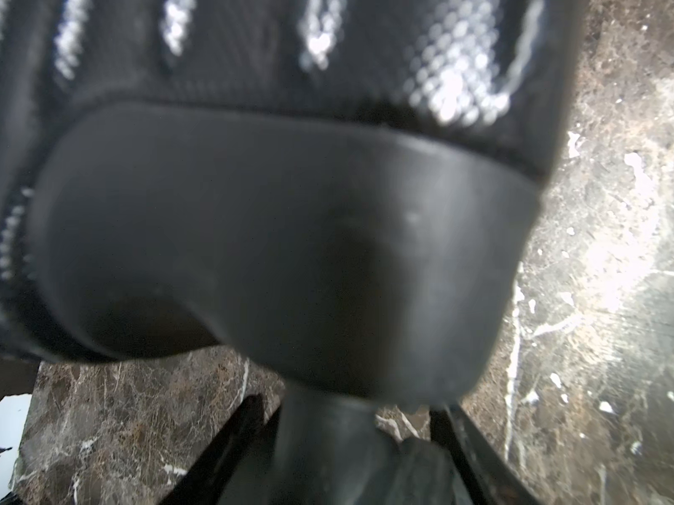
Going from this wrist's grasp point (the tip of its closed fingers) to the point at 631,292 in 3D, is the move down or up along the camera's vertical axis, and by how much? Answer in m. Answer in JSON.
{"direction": "up", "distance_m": 0.023}

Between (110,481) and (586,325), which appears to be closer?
(586,325)

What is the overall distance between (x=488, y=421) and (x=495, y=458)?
18.5cm

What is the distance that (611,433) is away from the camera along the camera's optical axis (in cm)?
18.8

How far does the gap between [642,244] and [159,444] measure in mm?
459

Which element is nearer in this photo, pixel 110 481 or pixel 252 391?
pixel 252 391

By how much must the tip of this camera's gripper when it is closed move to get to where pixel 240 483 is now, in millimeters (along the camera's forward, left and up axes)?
(-34, 23, 2)

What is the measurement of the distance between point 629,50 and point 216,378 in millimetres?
432

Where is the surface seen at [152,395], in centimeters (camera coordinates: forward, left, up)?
(31.7, 20.1, -14.6)

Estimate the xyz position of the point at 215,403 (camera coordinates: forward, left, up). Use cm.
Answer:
(29.0, 12.2, -14.1)

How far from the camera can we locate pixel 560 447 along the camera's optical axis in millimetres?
196

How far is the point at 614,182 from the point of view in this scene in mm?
195

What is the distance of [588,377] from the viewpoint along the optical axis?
7.61 inches

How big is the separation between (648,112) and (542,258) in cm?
11.8

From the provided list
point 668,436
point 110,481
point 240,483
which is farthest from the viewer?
point 110,481

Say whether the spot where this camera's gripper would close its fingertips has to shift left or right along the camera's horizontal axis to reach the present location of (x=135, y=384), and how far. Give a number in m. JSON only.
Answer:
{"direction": "left", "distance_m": 0.227}

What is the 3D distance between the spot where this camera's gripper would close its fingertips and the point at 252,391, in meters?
0.213

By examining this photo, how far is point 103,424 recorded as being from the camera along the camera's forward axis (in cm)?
33.8

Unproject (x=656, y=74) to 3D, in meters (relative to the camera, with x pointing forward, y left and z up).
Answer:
(0.191, -0.226, 0.118)

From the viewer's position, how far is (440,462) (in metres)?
0.065

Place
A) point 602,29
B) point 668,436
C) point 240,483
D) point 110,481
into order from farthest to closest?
1. point 110,481
2. point 602,29
3. point 668,436
4. point 240,483

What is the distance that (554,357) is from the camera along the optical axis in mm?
200

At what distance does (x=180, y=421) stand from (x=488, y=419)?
0.962ft

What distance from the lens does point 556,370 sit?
0.199 metres

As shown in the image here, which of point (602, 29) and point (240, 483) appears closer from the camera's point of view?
point (240, 483)

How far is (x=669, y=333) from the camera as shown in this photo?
181mm

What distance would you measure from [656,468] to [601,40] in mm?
279
